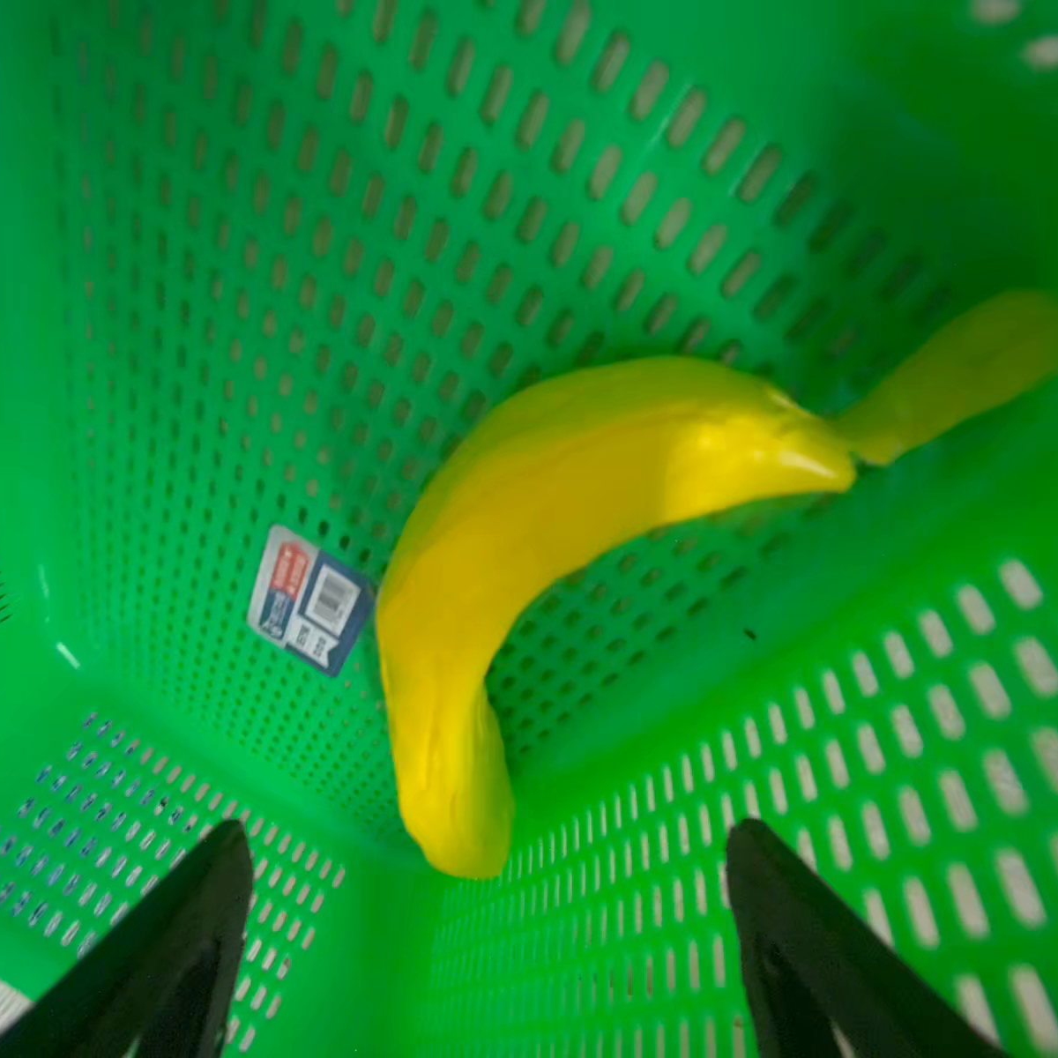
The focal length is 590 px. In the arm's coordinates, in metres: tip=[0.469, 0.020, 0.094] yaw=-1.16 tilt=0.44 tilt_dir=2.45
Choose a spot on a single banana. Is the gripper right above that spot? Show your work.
Single banana: at (569, 512)
Going straight down, the gripper lands at: (606, 569)
Offset right in the image ~ -0.005 m
Offset up in the image ~ 0.028 m
Image right, in the arm's axes = (cos(yaw), sin(yaw)) = (cos(-1.16), sin(-1.16)) = (0.399, -0.917)
Image up, in the arm's axes = (-sin(yaw), cos(yaw)) = (0.917, 0.399)
Move = offset right * image right + offset up * image up = -0.005 * (0.399, -0.917) + 0.028 * (0.917, 0.399) = (0.024, 0.016) m
Goal = tip + move = (0.469, 0.020) + (0.024, 0.016) = (0.493, 0.036) m
Length of the move = sqrt(0.024**2 + 0.016**2) = 0.029 m
Lined up (within 0.02 m)? 0.029 >= 0.02, so no
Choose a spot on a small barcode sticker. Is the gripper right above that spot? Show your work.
Small barcode sticker: at (309, 600)
Going straight down, the gripper lands at: (606, 569)
Offset right in the image ~ -0.092 m
Offset up in the image ~ -0.039 m
Image right, in the arm's axes = (cos(yaw), sin(yaw)) = (cos(-1.16), sin(-1.16)) = (0.399, -0.917)
Image up, in the arm's axes = (-sin(yaw), cos(yaw)) = (0.917, 0.399)
Move = offset right * image right + offset up * image up = -0.092 * (0.399, -0.917) + (-0.039) * (0.917, 0.399) = (-0.072, 0.069) m
Goal = tip + move = (0.469, 0.020) + (-0.072, 0.069) = (0.397, 0.089) m
Length of the move = sqrt((-0.072)**2 + 0.069**2) = 0.100 m
Lined up (within 0.02 m)? 0.100 >= 0.02, so no
